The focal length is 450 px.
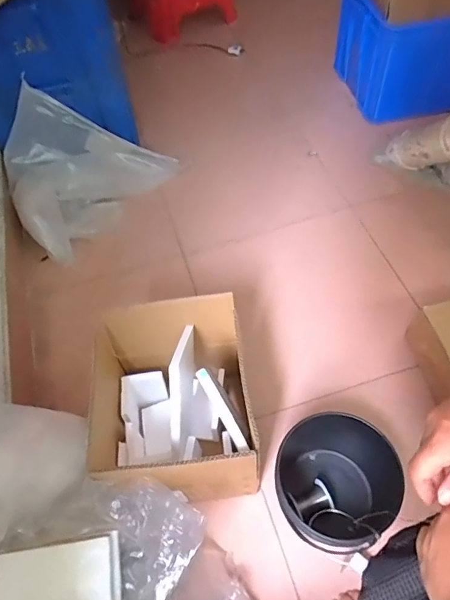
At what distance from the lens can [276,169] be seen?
136.2 cm

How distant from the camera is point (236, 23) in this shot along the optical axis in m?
1.599

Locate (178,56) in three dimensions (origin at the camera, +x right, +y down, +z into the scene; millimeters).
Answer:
(-159, -834, 1541)

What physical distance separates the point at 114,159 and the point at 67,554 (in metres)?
0.994

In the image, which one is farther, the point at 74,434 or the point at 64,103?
the point at 64,103

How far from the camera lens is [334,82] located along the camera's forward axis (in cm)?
136.5

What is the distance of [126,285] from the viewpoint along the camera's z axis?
3.614 ft

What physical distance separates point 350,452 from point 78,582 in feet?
1.787

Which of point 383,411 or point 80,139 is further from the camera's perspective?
point 80,139

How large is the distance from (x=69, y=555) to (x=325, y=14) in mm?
1492

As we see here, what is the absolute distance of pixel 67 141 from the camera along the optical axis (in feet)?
4.025

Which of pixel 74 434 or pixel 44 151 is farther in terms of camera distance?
pixel 44 151

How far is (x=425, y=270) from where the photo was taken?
113.6cm

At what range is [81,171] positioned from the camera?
116.1 cm

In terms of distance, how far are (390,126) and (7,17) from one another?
1.030m

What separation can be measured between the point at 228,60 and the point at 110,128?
22.01 inches

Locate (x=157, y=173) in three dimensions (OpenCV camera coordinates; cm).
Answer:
(-19.6, -36.6, 130.7)

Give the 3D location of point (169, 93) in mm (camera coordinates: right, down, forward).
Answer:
(-183, -682, 1488)

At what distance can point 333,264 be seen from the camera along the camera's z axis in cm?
115.5

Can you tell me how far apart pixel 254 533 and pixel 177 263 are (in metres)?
0.683

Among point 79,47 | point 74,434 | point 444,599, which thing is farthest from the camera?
point 79,47

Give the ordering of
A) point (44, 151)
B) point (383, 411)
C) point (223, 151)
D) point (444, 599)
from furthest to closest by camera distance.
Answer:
point (223, 151) → point (44, 151) → point (383, 411) → point (444, 599)

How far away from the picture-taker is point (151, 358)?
2.982 ft
